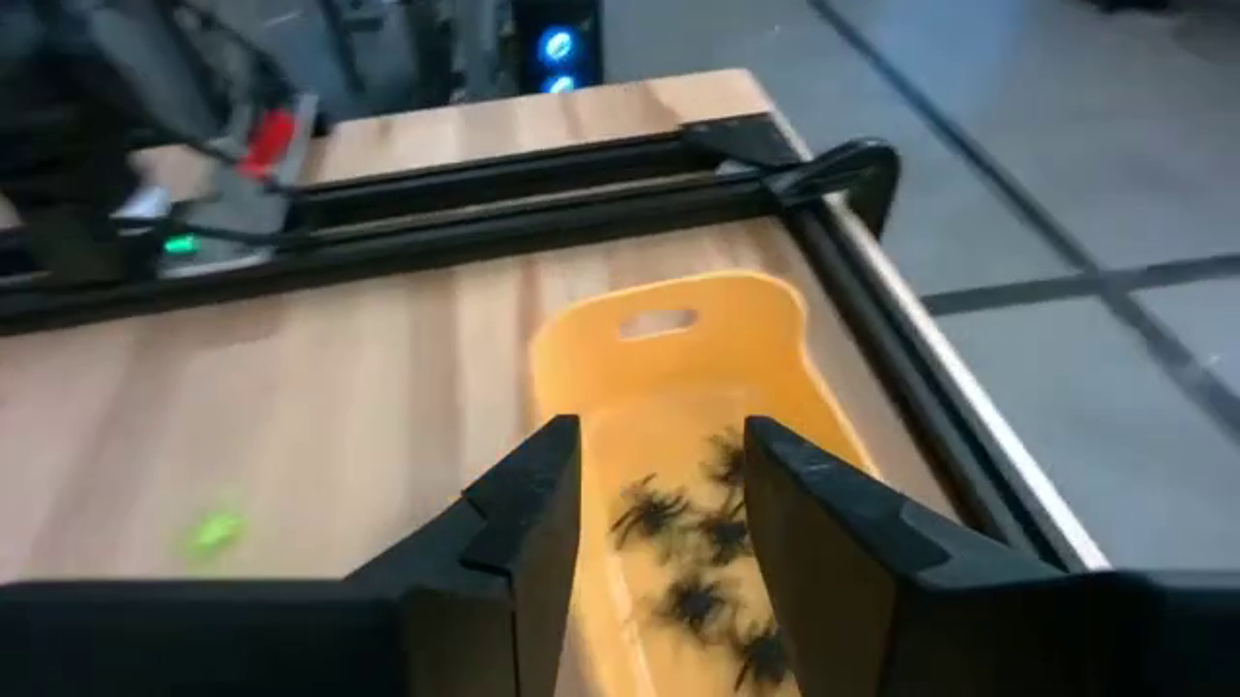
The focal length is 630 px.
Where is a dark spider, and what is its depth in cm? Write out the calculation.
Position in the image: (655, 510)
Opposite edges: (621, 515), (682, 497)
Size in pixels = √((682 − 621)² + (515 − 497)²) = 64 px
True size ≈ 2.4 cm
Depth = focal length × true size / size in pixels = 630 × 2.4 / 64 = 23.6 cm
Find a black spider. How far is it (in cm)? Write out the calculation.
Position in the image: (700, 603)
Opposite edges: (673, 583), (727, 618)
Size in pixels = √((727 − 673)² + (618 − 583)²) = 64 px
True size ≈ 2.1 cm
Depth = focal length × true size / size in pixels = 630 × 2.1 / 64 = 20.7 cm
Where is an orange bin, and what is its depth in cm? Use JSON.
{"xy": [665, 386], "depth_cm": 26.7}
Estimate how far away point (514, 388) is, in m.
0.289
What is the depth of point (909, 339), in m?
0.275
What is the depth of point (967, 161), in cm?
184.7
